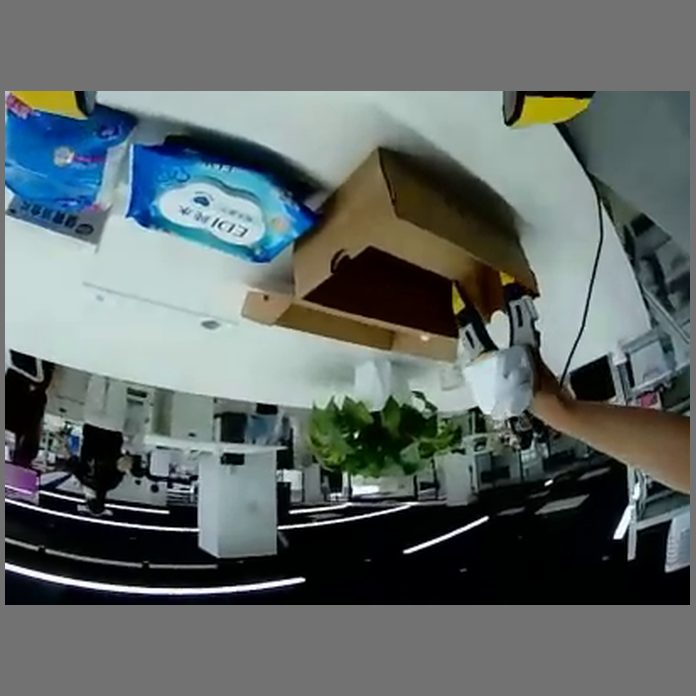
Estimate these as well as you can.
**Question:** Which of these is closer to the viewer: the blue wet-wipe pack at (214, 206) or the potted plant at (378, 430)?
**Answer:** the blue wet-wipe pack

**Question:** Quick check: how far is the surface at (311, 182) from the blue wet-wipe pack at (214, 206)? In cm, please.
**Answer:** 10.1 cm

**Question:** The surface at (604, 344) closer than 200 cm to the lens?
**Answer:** yes

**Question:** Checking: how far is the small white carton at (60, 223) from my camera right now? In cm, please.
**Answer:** 25.6 cm

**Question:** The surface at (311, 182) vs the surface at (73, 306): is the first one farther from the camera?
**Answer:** no

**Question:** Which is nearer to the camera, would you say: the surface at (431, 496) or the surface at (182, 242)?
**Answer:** the surface at (182, 242)

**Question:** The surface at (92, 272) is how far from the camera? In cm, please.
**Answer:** 42.4 cm

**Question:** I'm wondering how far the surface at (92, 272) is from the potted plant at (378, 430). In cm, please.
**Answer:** 66.4 cm

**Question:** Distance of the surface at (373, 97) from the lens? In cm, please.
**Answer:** 23.9 cm

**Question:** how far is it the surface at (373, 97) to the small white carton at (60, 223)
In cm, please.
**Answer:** 32.9 cm

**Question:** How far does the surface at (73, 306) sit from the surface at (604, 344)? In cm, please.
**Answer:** 169.3 cm

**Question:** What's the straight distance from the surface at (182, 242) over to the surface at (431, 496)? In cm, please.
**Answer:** 625.5 cm

